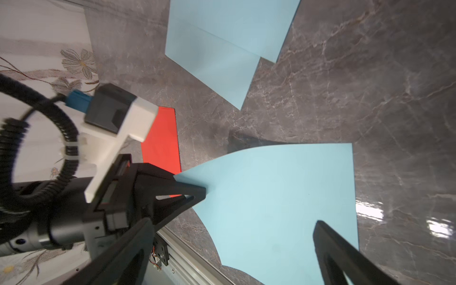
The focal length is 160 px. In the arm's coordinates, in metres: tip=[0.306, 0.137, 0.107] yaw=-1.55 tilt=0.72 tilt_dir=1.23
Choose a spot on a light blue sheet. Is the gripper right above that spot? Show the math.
Light blue sheet: pixel (222, 64)
Where the gripper would land: (292, 172)
Error right in the image ≈ -0.098 m
Error up in the image ≈ 0.110 m
Image right, in the arm's axes = (cos(yaw), sin(yaw)) = (cos(-1.55), sin(-1.55)) = (0.021, -1.000)
Image up, in the arm's axes = (-sin(yaw), cos(yaw)) = (1.000, 0.021)
Move = error right × image right + error up × image up = -0.098 × (0.021, -1.000) + 0.110 × (1.000, 0.021) = (0.108, 0.100) m
Goal = tip + move = (0.306, 0.137) + (0.108, 0.100) = (0.414, 0.237) m
Distance to move = √(0.108² + 0.100²) = 0.147 m
Lined up (within 0.02 m)? 0.147 ≥ 0.02, so no
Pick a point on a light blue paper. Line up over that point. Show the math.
Light blue paper: pixel (250, 23)
Where the gripper would land: (292, 172)
Error right in the image ≈ -0.055 m
Error up in the image ≈ 0.143 m
Image right, in the arm's axes = (cos(yaw), sin(yaw)) = (cos(-1.55), sin(-1.55)) = (0.021, -1.000)
Image up, in the arm's axes = (-sin(yaw), cos(yaw)) = (1.000, 0.021)
Move = error right × image right + error up × image up = -0.055 × (0.021, -1.000) + 0.143 × (1.000, 0.021) = (0.142, 0.058) m
Goal = tip + move = (0.306, 0.137) + (0.142, 0.058) = (0.448, 0.195) m
Distance to move = √(0.142² + 0.058²) = 0.153 m
Lined up before moving (within 0.02 m)? 0.153 ≥ 0.02, so no
